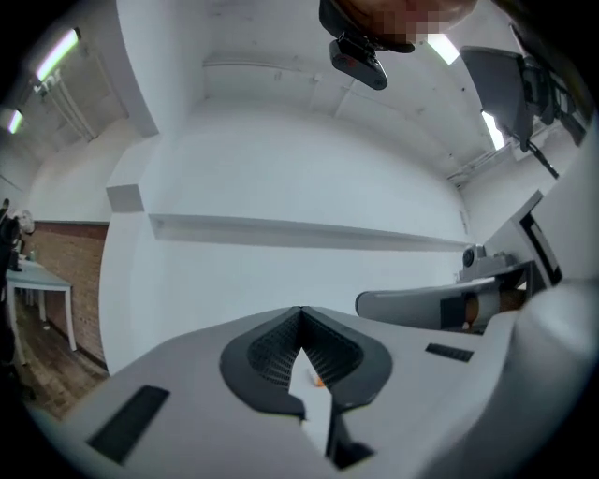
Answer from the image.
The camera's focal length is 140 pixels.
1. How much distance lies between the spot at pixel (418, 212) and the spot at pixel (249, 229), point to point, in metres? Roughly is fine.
1.97
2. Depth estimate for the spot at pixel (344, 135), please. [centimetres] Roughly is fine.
143
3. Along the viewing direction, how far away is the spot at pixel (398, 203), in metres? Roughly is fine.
1.38
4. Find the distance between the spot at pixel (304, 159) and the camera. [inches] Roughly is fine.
46
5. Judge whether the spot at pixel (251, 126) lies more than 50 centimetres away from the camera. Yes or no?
Yes
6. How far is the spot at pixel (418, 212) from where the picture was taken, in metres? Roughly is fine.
1.47
